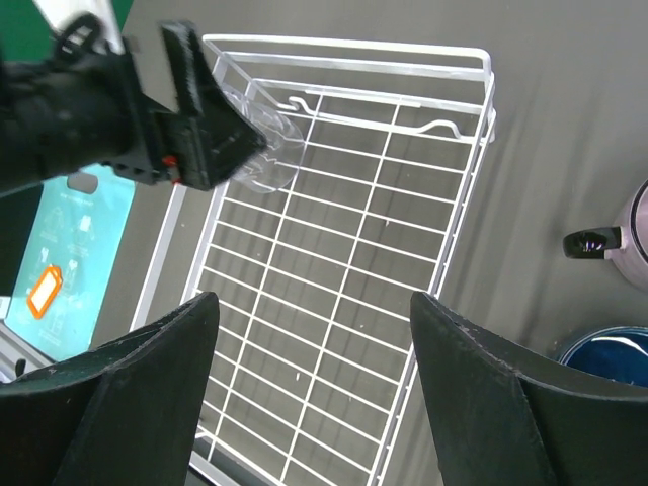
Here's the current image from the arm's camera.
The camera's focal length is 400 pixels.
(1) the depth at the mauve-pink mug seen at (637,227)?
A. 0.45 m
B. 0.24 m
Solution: B
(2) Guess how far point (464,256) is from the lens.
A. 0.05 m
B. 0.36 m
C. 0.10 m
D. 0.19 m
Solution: B
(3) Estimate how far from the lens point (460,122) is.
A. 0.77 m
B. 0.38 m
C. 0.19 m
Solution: B
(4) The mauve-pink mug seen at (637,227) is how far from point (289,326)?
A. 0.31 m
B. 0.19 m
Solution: A
